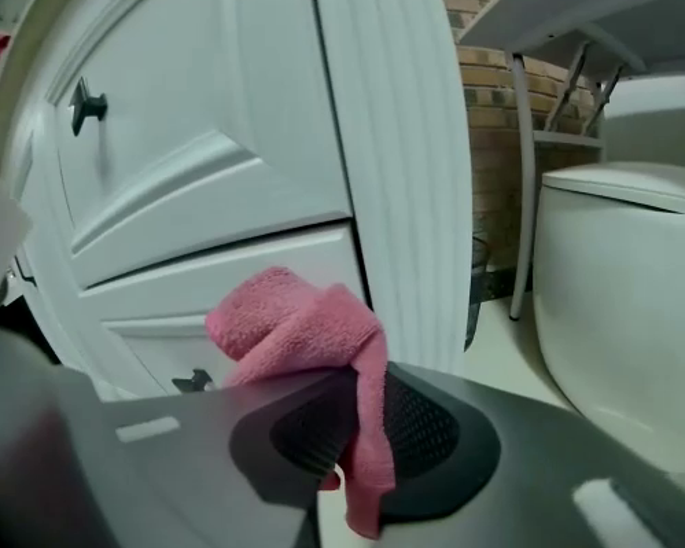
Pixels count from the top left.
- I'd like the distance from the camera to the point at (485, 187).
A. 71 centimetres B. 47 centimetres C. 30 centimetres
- B. 47 centimetres
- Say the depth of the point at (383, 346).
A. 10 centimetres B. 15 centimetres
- A. 10 centimetres
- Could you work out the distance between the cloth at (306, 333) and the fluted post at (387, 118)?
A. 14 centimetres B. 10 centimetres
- B. 10 centimetres
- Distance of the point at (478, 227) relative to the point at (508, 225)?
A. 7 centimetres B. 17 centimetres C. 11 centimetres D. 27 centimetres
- C. 11 centimetres
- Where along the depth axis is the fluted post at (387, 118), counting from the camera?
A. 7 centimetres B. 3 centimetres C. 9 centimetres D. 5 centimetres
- A. 7 centimetres
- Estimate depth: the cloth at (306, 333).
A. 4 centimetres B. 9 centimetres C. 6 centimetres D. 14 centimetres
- B. 9 centimetres
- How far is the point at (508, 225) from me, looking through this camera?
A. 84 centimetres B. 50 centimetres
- B. 50 centimetres
